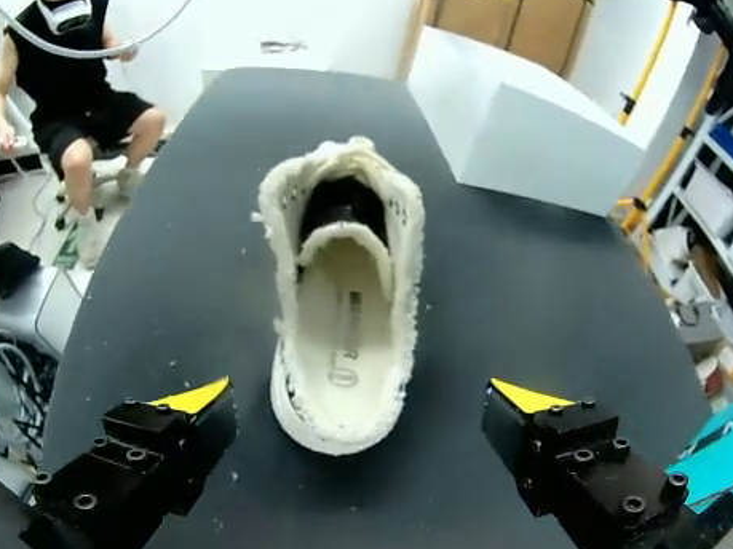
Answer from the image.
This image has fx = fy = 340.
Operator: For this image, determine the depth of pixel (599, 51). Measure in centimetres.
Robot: ~103.6 centimetres
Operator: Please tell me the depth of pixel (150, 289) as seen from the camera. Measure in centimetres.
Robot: ~22.0 centimetres
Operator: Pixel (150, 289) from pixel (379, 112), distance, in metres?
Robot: ~0.431 metres
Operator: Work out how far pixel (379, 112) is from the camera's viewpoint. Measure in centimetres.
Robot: ~50.0 centimetres
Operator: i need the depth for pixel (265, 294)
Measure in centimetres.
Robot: ~24.1 centimetres
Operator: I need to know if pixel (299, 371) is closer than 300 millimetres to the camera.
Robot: Yep
